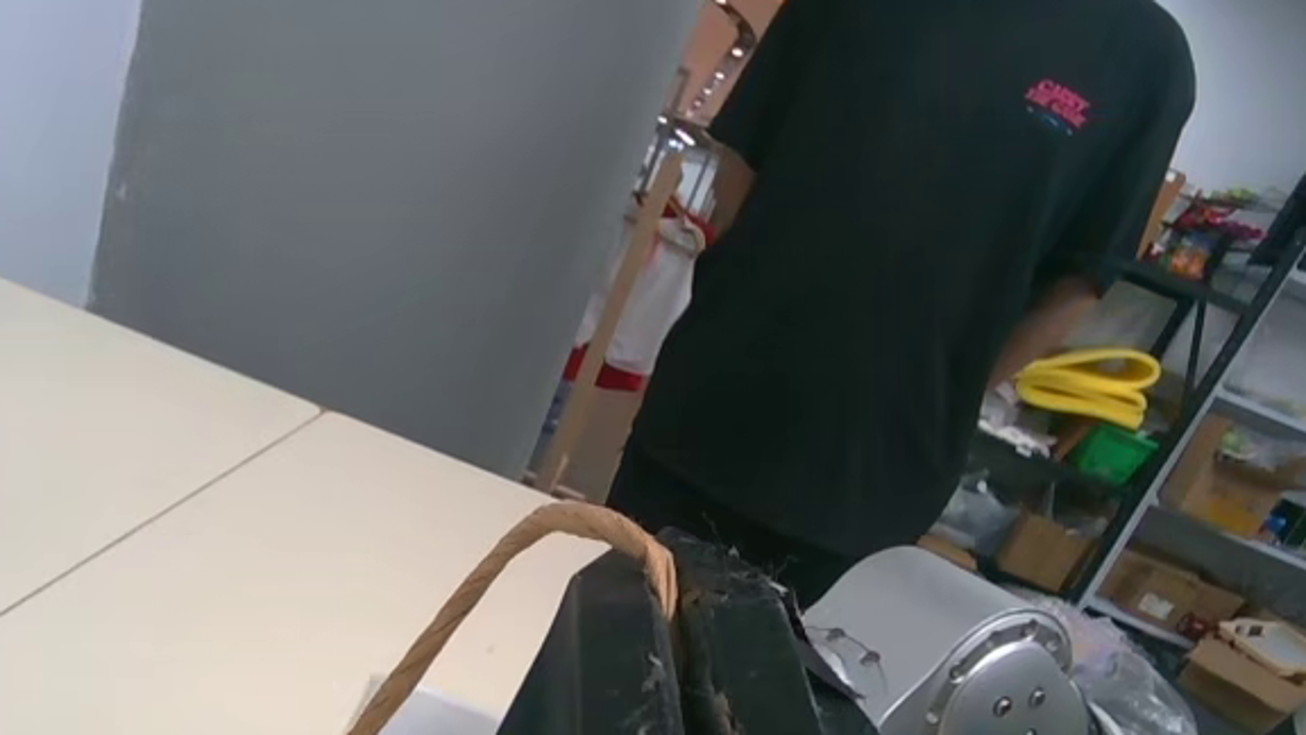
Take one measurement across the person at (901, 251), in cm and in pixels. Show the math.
Actual span ≈ 39.6 cm
Opposite edges: (721, 159), (1062, 334)
Apparent span = √((1062 − 721)² + (334 − 159)²) = 383 px
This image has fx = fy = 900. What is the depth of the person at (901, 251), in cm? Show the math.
Distance = focal length × actual span ÷ apparent span = 900 × 39.6 ÷ 383 = 93.1 cm
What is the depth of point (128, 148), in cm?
87.8
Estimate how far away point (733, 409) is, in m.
0.918
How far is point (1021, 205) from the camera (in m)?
0.853
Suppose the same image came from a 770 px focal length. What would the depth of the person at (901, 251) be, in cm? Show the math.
Distance = focal length × actual span ÷ apparent span = 770 × 39.6 ÷ 383 = 79.6 cm
